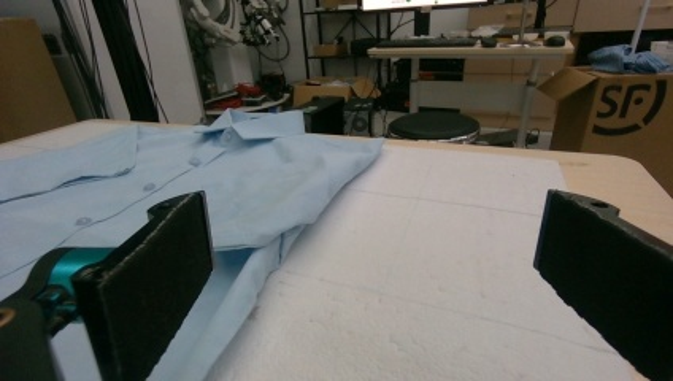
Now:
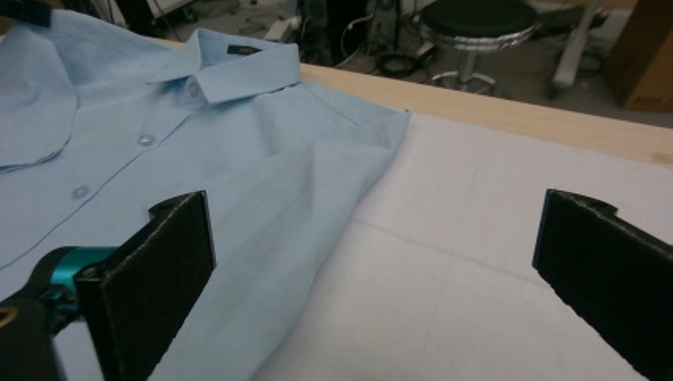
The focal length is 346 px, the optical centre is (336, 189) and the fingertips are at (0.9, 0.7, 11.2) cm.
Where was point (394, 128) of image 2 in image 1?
[374, 144]
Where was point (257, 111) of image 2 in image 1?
[276, 146]
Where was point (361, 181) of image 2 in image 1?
[353, 167]
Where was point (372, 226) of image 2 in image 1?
[361, 190]
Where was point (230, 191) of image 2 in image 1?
[261, 179]
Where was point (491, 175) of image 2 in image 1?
[442, 167]
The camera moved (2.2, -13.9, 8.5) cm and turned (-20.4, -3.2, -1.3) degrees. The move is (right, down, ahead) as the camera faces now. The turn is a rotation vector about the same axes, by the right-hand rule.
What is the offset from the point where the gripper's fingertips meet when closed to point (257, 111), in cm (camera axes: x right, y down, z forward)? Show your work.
In image 1: (276, 146)
Lens distortion: small
Corrected for the turn = (276, 146) rotated by (20.4, 3.2, 1.3) degrees = (293, 9)
Disparity in y = 9 - 111 = -102 px
Pixels from centre = 9 - 189 = -180 px
Depth = (focal length × move down - pixels from centre × move ahead) / disparity = (346 × (-13.9) - (-180) × 8.5) / (-102) = (-4809.4 - (-1530)) / (-102) = -3279.4 / (-102) = 32.2 cm
Right of the camera = (x - centre x) × depth / focal length = (257 - 336) × 32.2 / 346 = -7.4 cm
Down from the camera = (y - centre y) × depth / focal length = (111 - 189) × 32.2 / 346 = -7.3 cm
From the fingertips = (right, down, depth) - fingertips = (-7.4, -7.3, 32.2) - (0.9, 0.7, 11.2) = (-8.3, -8.0, 21.0) cm
Between the fingers? no
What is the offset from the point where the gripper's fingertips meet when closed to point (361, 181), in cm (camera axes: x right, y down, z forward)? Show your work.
In image 1: (353, 167)
Lens distortion: small
Corrected for the turn = (353, 167) rotated by (20.4, 3.2, 1.3) degrees = (377, 35)
Disparity in y = 35 - 181 = -146 px
Pixels from centre = 35 - 189 = -154 px
Depth = (focal length × move down - pixels from centre × move ahead) / disparity = (346 × (-13.9) - (-154) × 8.5) / (-146) = (-4809.4 - (-1309)) / (-146) = -3500.4 / (-146) = 24.0 cm
Right of the camera = (x - centre x) × depth / focal length = (361 - 336) × 24.0 / 346 = 1.7 cm
Down from the camera = (y - centre y) × depth / focal length = (181 - 189) × 24.0 / 346 = -0.6 cm
From the fingertips = (right, down, depth) - fingertips = (1.7, -0.6, 24.0) - (0.9, 0.7, 11.2) = (0.8, -1.3, 12.8) cm
Between the fingers? no
